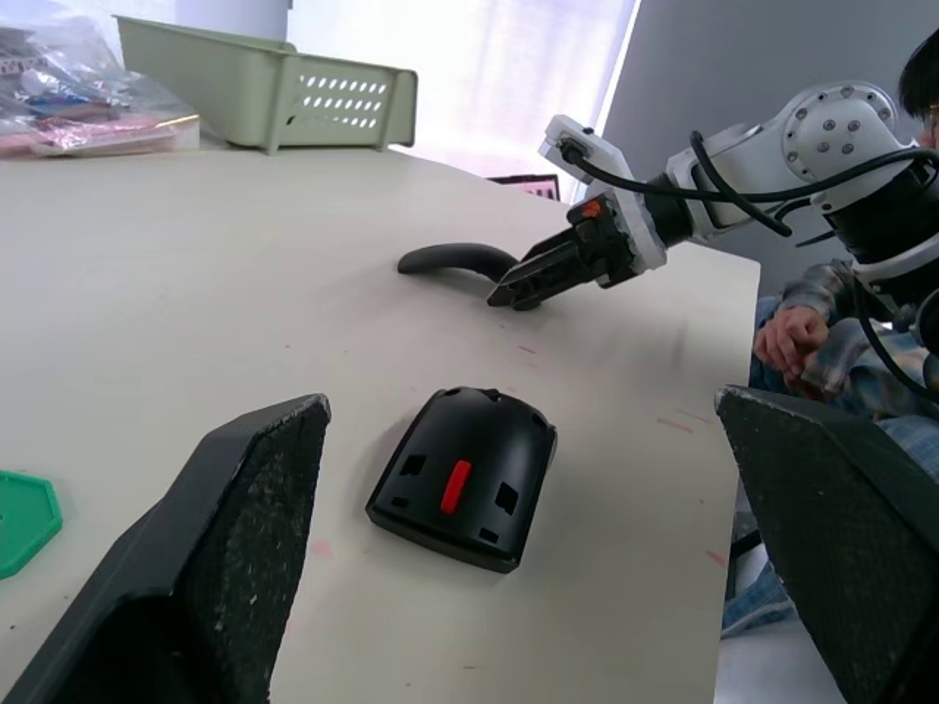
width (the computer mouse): 5.6 centimetres
